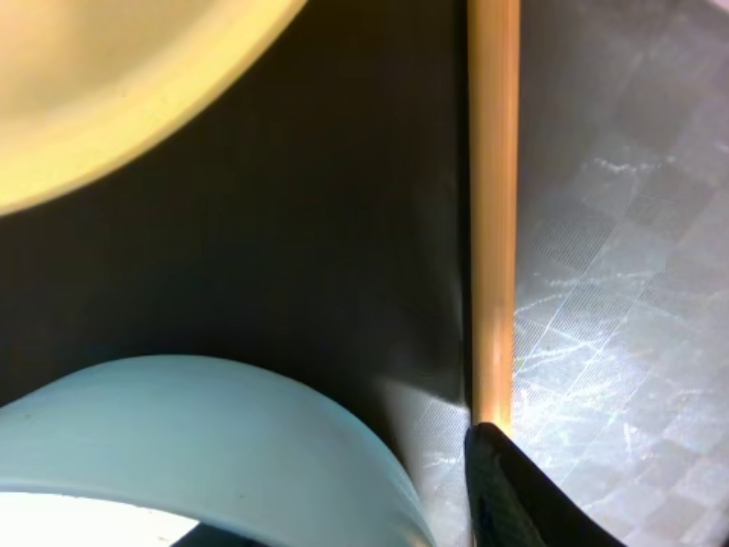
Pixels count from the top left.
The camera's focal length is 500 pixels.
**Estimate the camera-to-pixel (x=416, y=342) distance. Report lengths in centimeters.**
10.0 centimeters

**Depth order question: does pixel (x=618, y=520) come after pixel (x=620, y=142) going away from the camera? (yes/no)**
Yes

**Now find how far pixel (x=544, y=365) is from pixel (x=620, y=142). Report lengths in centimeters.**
4.6 centimeters

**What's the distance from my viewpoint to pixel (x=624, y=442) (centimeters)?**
10.7 centimeters

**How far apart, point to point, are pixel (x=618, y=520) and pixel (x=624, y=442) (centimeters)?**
2.4 centimeters

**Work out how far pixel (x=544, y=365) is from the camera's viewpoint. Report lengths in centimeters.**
10.0 centimeters

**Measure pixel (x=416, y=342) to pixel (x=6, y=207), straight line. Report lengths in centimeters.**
8.0 centimeters

